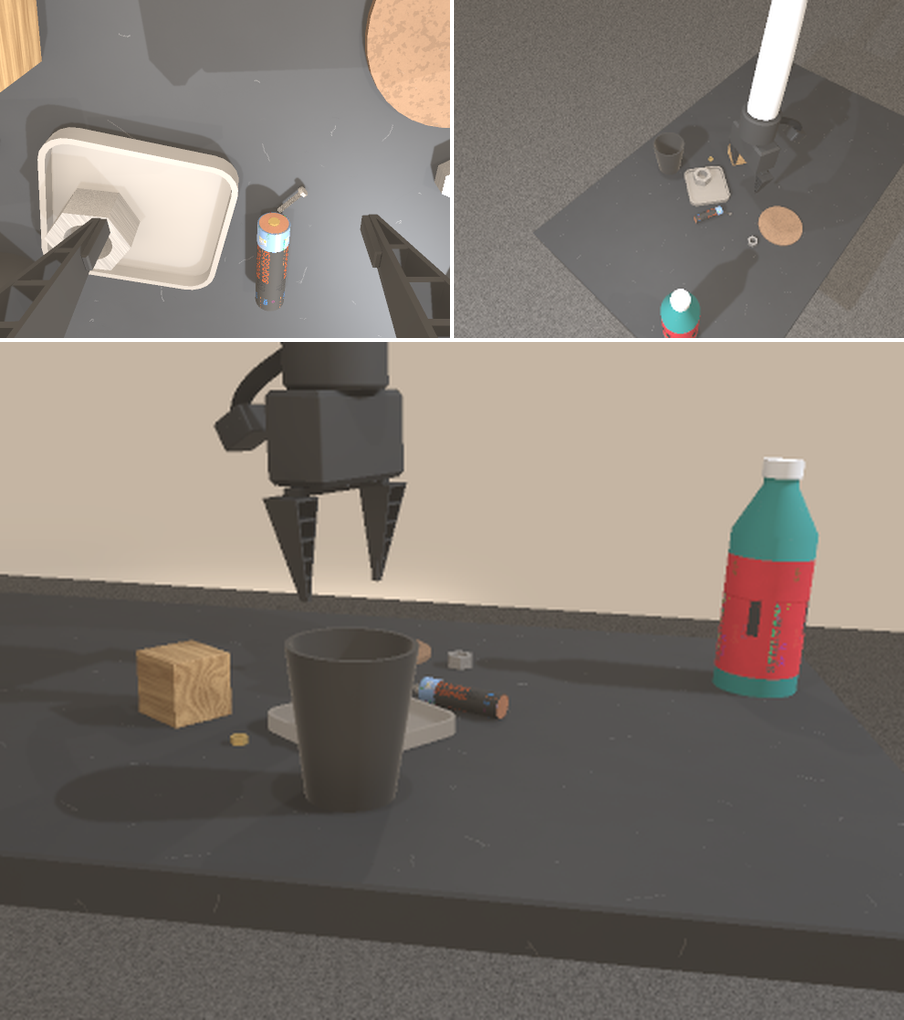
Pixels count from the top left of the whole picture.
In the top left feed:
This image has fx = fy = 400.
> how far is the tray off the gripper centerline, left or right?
It's 4.8 centimeters to the left.
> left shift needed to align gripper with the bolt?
No
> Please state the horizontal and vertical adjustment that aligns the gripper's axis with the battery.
Slide 1.6 centimeters to the right and 7.9 centimeters down.
